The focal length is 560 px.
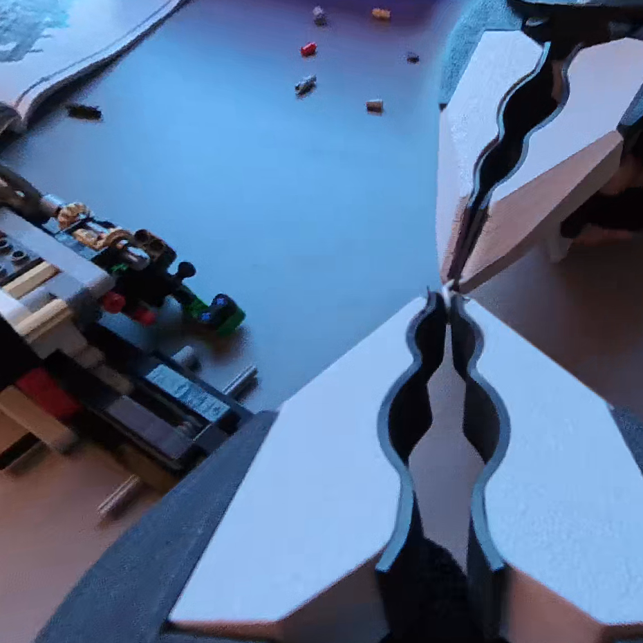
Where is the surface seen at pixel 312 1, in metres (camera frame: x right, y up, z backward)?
(0.002, 0.227, -0.430)

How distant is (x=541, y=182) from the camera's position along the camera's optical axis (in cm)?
15.1

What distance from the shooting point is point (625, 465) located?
75mm

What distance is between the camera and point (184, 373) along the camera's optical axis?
228 millimetres

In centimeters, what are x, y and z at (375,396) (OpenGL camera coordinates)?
(1.1, -1.4, -9.9)

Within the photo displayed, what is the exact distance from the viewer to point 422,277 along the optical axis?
263 millimetres

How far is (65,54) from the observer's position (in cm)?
37.5

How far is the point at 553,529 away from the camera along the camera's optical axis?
0.222 ft

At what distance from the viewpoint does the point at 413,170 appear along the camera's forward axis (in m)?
0.311

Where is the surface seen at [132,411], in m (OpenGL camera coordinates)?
(-0.059, -0.031, -0.204)

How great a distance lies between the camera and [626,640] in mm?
54

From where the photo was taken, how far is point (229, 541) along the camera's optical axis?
0.250ft
